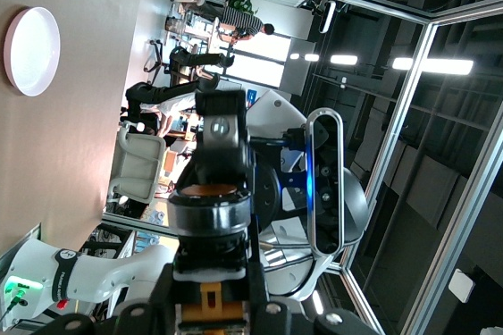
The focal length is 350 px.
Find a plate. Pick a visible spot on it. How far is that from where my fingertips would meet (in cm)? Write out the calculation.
Where the fingertips would meet: at (214, 282), depth ≈ 16.4 cm
Plate: at (31, 49), depth ≈ 71.8 cm
Ahead = object depth - fingertip depth = 71.8 - 16.4 = 55.4 cm
Right of the fingertips ≈ -41.7 cm
Down from the fingertips ≈ -27.5 cm
Total distance = sqrt(ahead^2 + right^2 + down^2) = sqrt(55.4^2 + (-41.7)^2 + (-27.5)^2) = 74.6 cm
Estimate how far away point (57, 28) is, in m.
0.783
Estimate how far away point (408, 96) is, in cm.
155.1
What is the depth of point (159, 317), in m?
0.122
